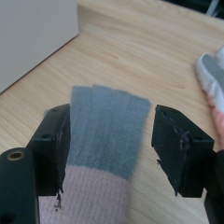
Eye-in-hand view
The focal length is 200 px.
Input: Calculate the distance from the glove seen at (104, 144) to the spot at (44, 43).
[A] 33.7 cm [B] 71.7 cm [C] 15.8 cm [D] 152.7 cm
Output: C
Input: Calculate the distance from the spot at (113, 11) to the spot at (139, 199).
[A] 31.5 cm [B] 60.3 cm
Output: A
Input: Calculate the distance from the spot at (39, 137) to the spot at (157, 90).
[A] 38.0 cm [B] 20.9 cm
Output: B
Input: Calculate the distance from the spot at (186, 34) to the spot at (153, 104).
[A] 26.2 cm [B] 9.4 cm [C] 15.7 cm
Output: C
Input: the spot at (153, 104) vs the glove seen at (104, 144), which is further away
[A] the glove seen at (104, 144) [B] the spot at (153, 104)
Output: B
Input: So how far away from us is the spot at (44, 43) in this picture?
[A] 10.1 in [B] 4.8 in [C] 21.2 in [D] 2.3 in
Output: A
